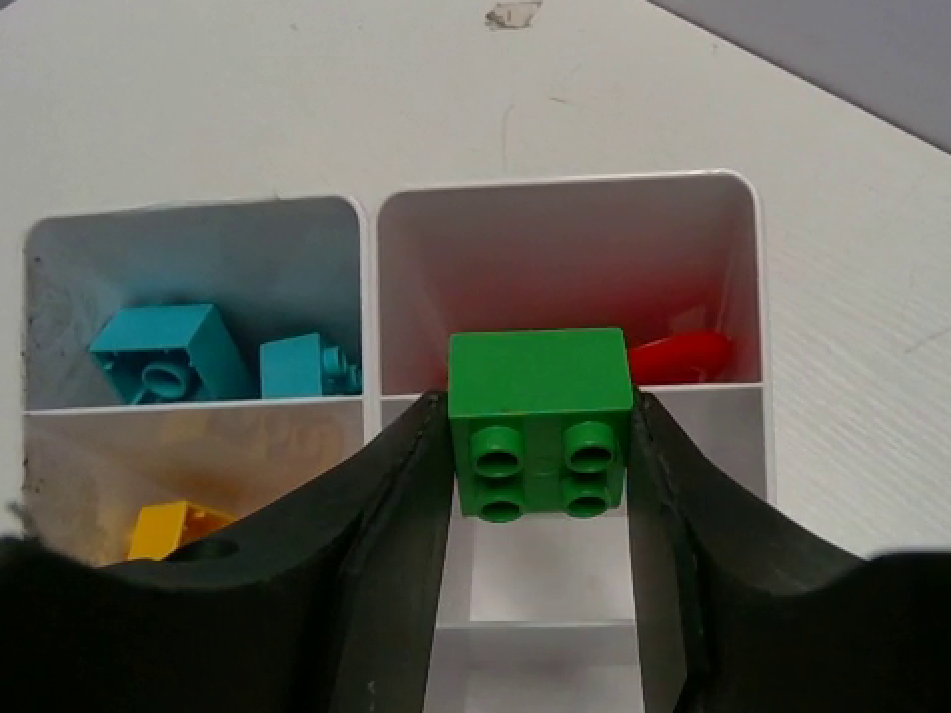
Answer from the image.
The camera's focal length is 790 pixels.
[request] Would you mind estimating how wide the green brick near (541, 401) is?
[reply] roughly 3.0 centimeters
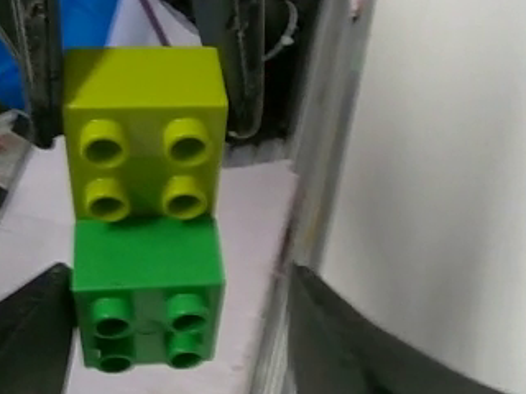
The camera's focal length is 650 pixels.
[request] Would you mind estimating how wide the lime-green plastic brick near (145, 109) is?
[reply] roughly 3.1 centimeters
